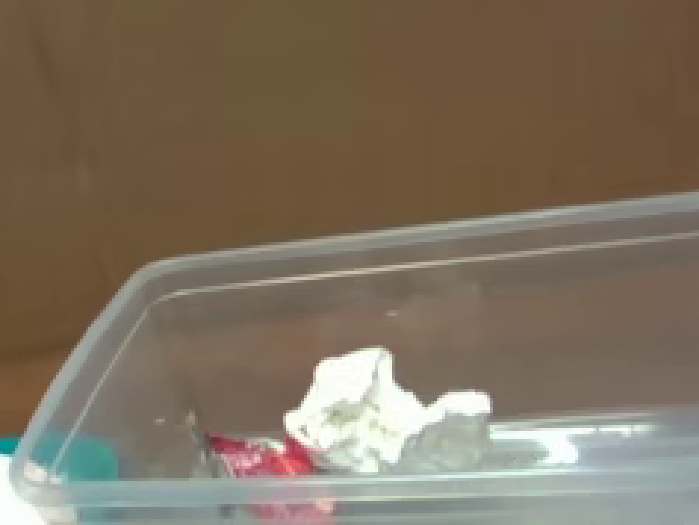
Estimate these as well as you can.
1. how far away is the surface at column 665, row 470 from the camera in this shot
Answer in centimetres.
25.8 cm.
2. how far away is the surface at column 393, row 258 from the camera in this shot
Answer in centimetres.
43.1 cm.
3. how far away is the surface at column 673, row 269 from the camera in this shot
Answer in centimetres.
42.7 cm.
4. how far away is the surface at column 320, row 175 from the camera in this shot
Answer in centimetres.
60.2 cm.
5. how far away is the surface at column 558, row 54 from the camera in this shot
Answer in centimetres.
58.3 cm.
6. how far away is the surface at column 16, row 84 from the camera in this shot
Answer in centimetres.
56.8 cm.
